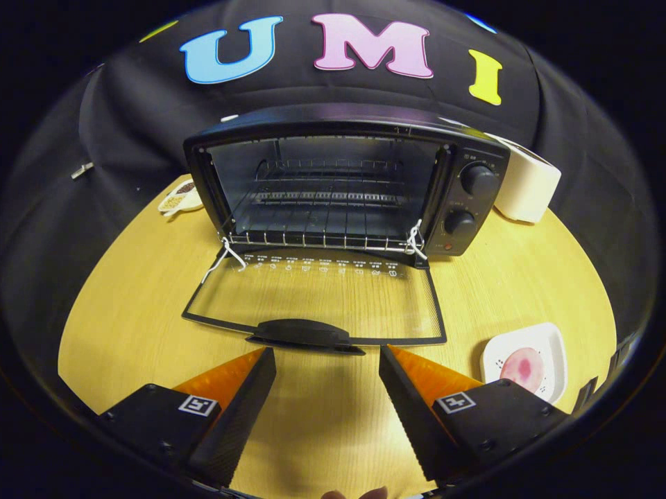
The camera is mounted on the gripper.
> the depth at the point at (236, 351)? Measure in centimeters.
20.8
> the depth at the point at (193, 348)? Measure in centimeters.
20.5
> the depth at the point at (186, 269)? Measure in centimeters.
29.0
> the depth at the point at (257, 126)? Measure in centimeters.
16.7
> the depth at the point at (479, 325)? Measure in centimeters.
22.1
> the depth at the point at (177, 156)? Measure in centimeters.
57.9
